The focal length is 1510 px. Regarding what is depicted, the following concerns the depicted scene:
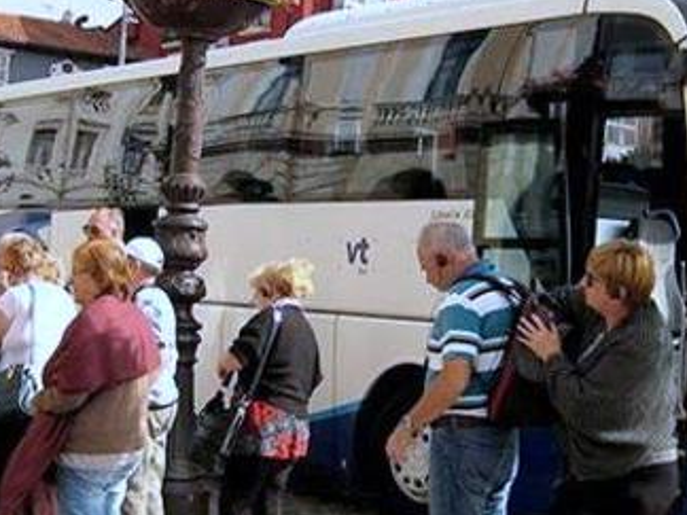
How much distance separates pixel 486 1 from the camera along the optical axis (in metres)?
10.4

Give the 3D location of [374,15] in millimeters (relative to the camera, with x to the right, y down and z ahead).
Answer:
(228, -1811, 11375)

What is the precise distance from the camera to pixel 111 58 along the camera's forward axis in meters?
78.5

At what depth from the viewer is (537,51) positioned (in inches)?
380

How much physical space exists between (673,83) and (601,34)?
2.17 ft

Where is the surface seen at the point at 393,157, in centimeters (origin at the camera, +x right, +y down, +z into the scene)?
(35, -70, 1070)

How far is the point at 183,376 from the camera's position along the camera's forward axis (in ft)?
30.6

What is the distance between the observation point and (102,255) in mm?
5958

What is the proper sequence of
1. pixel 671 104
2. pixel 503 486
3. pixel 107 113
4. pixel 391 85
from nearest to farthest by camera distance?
1. pixel 503 486
2. pixel 671 104
3. pixel 391 85
4. pixel 107 113

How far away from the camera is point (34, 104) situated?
609 inches

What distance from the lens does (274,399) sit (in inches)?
262

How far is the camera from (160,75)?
1351 cm

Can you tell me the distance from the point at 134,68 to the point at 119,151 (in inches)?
30.3

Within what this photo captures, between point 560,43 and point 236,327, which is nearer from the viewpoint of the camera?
point 560,43

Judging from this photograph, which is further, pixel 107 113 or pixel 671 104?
pixel 107 113

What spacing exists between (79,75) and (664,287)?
7714mm

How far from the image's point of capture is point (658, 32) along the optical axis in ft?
29.3

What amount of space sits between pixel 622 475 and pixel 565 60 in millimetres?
4584

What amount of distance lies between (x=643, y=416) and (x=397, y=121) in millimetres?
5650

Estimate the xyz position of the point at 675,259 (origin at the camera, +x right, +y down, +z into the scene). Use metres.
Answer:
(1.88, 0.01, 8.67)

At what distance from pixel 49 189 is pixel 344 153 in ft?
15.4

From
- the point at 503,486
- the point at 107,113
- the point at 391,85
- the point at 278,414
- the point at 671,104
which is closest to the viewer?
the point at 503,486

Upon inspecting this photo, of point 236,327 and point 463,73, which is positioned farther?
point 236,327
